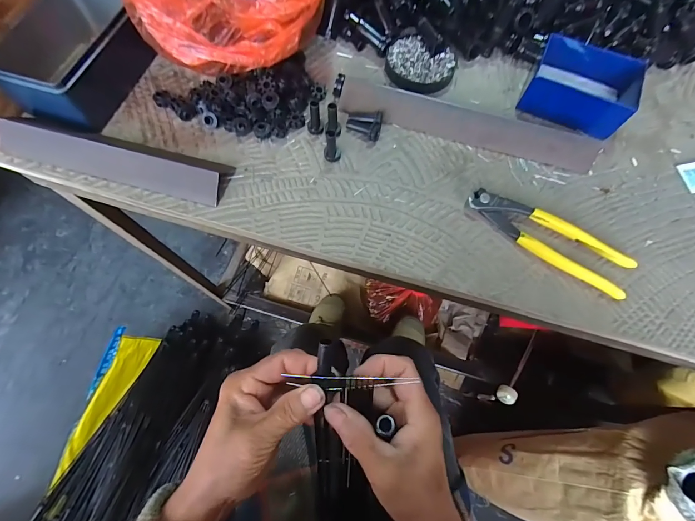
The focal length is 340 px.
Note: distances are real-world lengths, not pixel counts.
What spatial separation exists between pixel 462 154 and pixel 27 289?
4.881 feet

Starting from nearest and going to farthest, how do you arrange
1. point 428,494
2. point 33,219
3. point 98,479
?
point 428,494 < point 98,479 < point 33,219

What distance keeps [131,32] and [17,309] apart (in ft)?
4.111

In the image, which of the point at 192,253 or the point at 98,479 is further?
the point at 192,253

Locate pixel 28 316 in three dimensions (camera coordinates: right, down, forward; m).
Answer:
(-1.075, 0.190, 1.148)

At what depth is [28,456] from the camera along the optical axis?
3.226 feet

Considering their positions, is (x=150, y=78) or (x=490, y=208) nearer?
(x=490, y=208)

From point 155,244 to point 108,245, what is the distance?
0.753 m

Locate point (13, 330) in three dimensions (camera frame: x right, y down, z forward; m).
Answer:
(-1.117, 0.235, 1.137)

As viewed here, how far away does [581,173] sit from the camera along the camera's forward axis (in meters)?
0.378

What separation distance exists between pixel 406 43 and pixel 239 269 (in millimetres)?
796

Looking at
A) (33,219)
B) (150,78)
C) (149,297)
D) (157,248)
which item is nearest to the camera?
(150,78)

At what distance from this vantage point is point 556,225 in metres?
0.336

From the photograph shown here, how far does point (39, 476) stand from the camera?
95.7cm

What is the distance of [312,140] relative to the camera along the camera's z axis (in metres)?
0.382

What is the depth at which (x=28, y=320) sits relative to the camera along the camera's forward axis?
1143mm

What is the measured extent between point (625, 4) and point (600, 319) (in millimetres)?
437

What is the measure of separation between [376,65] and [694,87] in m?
0.411

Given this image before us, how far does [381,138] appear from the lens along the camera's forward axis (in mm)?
385

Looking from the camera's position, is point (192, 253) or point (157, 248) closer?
point (157, 248)

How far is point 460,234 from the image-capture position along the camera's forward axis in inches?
13.45

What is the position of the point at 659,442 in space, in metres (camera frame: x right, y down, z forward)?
(0.429, 0.251, 0.468)

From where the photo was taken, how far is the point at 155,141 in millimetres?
375
